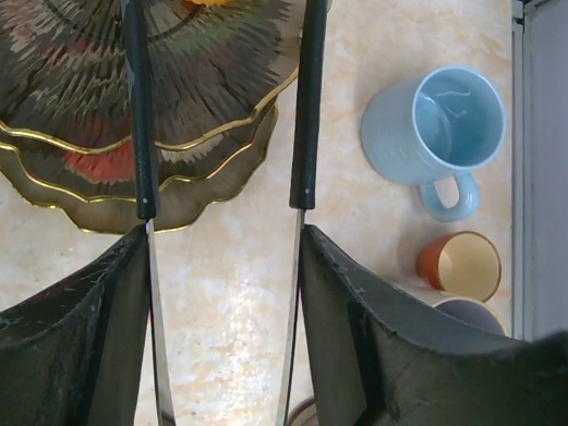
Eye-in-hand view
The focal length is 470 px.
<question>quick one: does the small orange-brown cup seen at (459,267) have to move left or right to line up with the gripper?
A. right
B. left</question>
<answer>B.</answer>
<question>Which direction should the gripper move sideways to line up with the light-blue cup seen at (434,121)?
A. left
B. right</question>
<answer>B.</answer>
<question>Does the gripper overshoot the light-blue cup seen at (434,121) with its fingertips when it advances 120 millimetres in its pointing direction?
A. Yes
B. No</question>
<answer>B.</answer>
